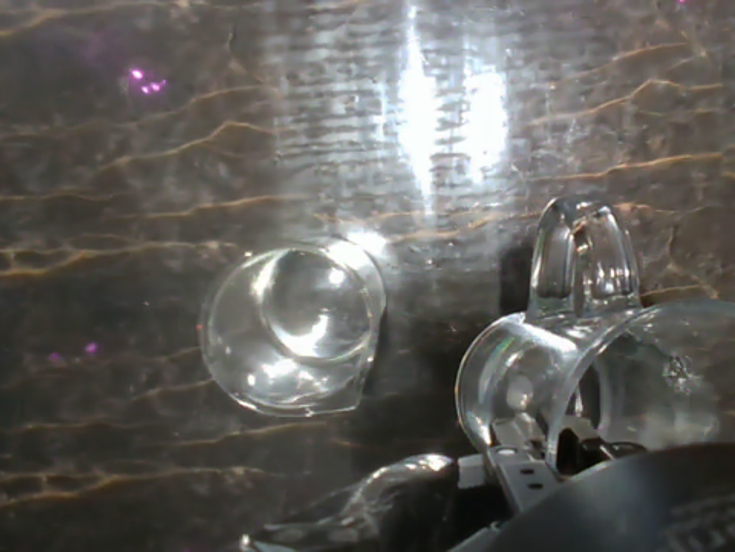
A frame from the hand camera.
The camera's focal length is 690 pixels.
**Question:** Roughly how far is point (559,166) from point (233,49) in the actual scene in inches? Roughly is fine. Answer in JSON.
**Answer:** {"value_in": 8}

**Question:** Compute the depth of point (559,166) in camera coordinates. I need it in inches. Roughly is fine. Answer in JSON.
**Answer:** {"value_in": 17}

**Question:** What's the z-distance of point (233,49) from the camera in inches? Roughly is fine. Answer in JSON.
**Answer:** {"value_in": 17}

